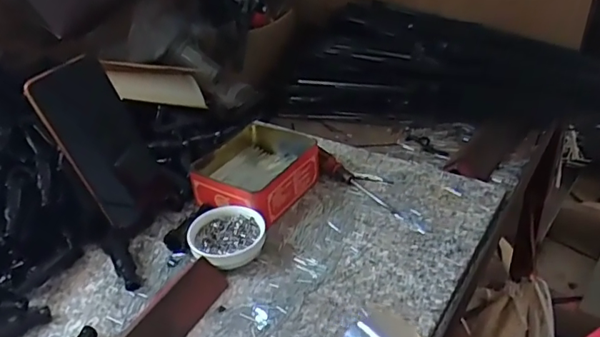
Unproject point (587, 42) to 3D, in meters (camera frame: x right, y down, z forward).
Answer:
(0.412, -0.181, 0.723)

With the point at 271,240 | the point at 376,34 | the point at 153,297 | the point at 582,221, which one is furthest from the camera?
the point at 582,221

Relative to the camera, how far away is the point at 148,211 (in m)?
0.56

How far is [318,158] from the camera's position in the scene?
1.878 ft

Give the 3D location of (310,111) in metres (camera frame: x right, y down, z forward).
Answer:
(0.016, -0.090, 0.792)

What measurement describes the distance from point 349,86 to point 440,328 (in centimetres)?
45.5

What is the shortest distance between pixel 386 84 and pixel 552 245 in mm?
1140

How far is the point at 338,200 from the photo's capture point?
0.56 m

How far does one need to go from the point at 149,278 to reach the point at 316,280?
0.511 feet

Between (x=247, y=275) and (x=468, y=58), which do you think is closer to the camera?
(x=247, y=275)

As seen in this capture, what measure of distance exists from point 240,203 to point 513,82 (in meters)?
0.44

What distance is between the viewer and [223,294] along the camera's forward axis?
1.482ft

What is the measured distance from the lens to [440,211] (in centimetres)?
53.0

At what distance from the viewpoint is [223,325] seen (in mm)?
421

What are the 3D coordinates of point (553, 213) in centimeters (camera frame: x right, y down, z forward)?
(84.0, 15.0, 167.1)

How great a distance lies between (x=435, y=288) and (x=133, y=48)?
51.5cm

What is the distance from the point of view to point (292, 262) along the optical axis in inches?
18.90

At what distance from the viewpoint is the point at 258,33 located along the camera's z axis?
0.83m

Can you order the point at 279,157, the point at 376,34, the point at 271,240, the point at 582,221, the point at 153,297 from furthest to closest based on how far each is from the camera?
the point at 582,221
the point at 376,34
the point at 279,157
the point at 271,240
the point at 153,297

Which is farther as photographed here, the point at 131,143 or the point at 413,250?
the point at 131,143

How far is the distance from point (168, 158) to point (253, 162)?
10.6 centimetres

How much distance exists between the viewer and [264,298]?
0.44m

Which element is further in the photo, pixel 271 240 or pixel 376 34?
pixel 376 34
